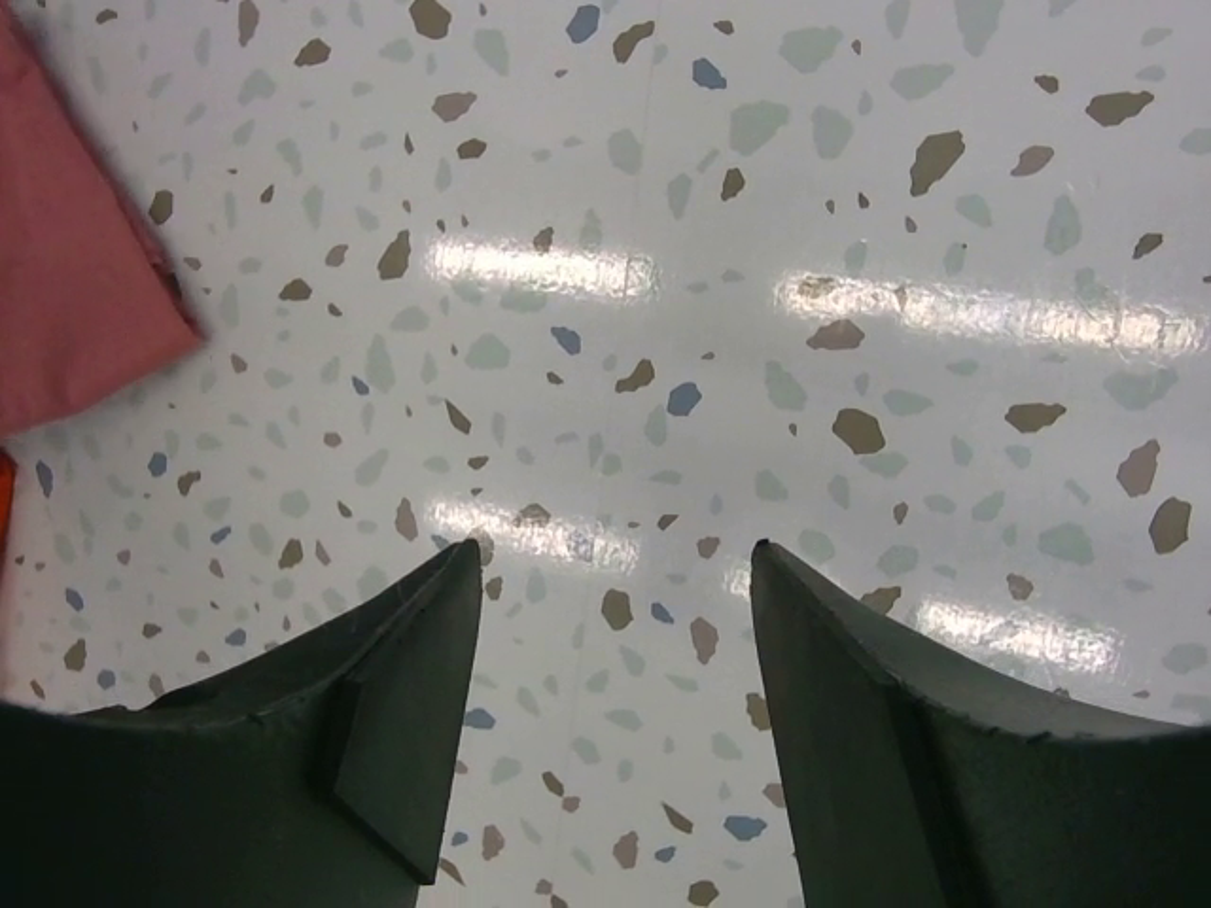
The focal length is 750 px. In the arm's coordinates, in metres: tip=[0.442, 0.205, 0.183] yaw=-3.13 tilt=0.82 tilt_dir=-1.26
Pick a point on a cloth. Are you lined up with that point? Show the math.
Cloth: pixel (95, 320)
Spot straight below the gripper: (741, 470)
Gap right in the picture ≈ -0.337 m
Gap up in the picture ≈ 0.072 m
Picture right, in the arm's axes = (cos(yaw), sin(yaw)) = (cos(-3.13), sin(-3.13)) = (-1.000, -0.012)
Picture up, in the arm's axes = (-sin(yaw), cos(yaw)) = (0.012, -1.000)
Move = gap right × picture right + gap up × picture up = -0.337 × (-1.000, -0.012) + 0.072 × (0.012, -1.000) = (0.338, -0.068) m
New position = tip + move = (0.442, 0.205) + (0.338, -0.068) = (0.780, 0.137) m
Distance to move = √(0.338² + (-0.068)²) = 0.345 m
Lined up (within 0.02 m)? 0.345 ≥ 0.02, so no
